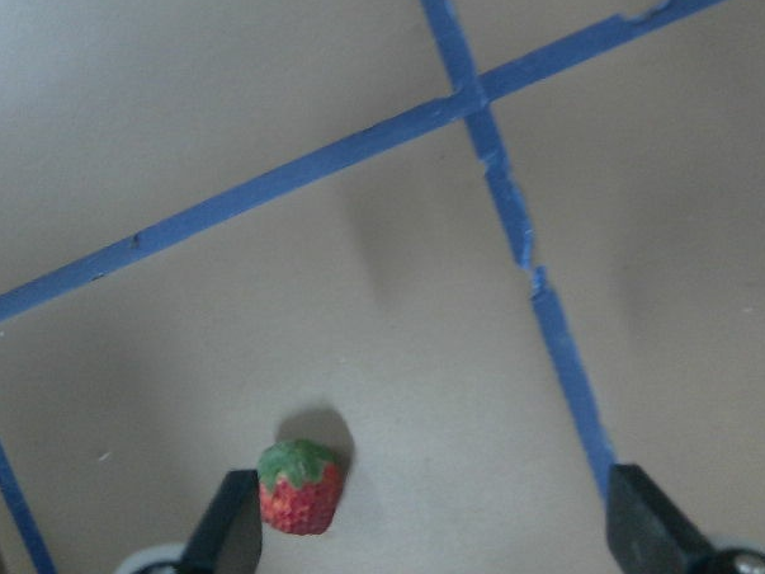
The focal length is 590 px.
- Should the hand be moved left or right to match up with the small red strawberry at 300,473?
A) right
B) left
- B)
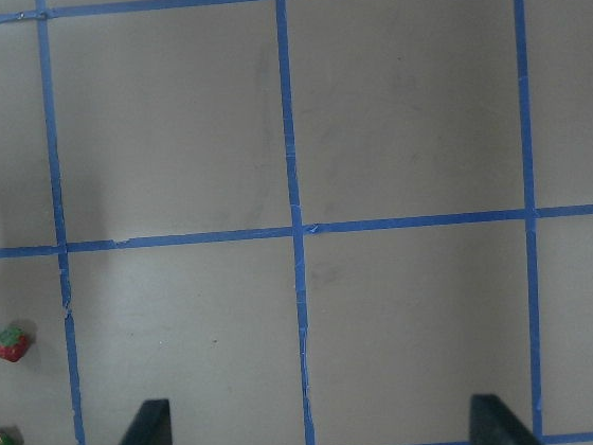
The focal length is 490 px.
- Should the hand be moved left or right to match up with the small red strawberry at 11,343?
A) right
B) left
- B)
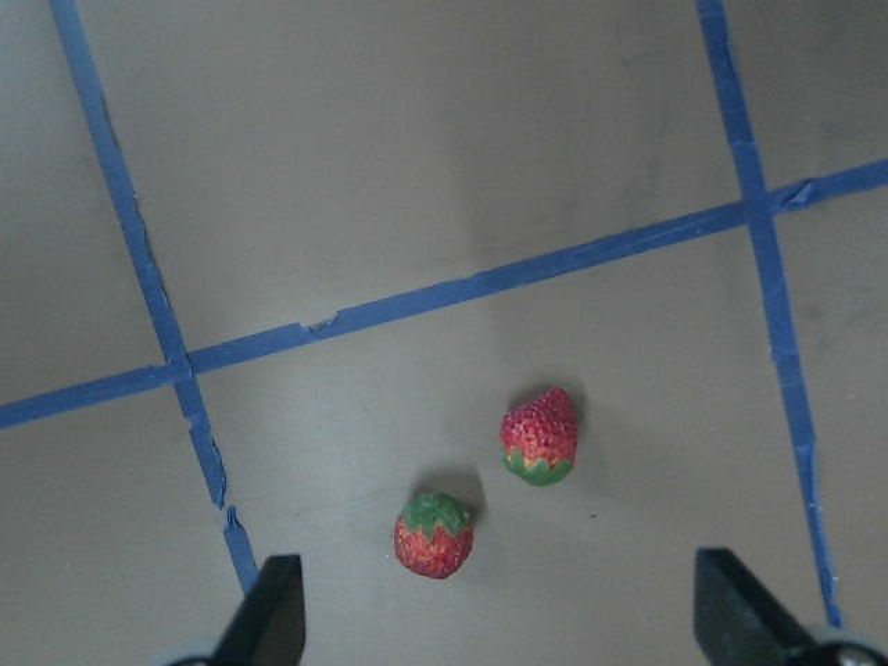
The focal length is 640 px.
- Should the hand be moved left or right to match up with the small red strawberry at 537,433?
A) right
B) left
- A)
